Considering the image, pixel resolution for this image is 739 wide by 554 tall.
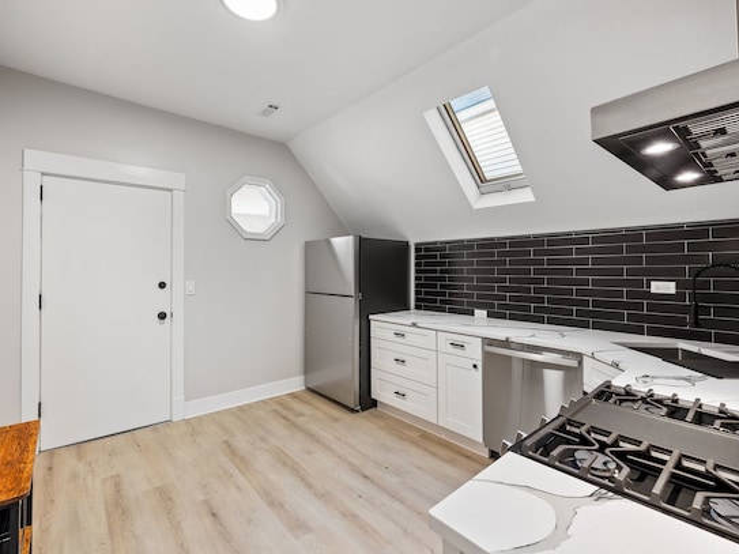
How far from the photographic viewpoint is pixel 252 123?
3.24m

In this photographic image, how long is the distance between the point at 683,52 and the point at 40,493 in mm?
3975

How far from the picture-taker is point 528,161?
2.55 meters

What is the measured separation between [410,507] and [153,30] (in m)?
2.95

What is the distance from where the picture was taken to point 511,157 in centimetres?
282

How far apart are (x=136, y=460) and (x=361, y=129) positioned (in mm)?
2935

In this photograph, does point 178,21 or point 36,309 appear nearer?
point 178,21

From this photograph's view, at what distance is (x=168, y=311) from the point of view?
2.99 meters

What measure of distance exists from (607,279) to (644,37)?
1.45 meters

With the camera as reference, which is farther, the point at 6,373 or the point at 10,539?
the point at 6,373

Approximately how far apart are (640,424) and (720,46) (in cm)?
174

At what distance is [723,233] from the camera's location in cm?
220

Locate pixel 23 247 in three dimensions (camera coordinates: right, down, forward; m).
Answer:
(-2.32, -0.20, 2.36)

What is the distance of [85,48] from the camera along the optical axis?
7.03ft

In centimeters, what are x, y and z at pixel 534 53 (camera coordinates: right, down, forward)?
(87, -118, 204)

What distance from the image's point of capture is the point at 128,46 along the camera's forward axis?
2.14 m

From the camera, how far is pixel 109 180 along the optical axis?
268 cm

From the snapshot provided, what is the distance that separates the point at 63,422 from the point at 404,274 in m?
3.04

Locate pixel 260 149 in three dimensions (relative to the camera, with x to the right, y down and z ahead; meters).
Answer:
(-1.06, -1.24, 3.56)

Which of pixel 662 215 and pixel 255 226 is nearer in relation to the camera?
pixel 662 215

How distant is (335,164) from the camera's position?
3586 mm

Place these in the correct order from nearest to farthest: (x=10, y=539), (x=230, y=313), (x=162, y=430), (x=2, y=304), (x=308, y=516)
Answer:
1. (x=10, y=539)
2. (x=308, y=516)
3. (x=2, y=304)
4. (x=162, y=430)
5. (x=230, y=313)

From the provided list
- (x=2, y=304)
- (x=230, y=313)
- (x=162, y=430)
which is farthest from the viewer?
(x=230, y=313)
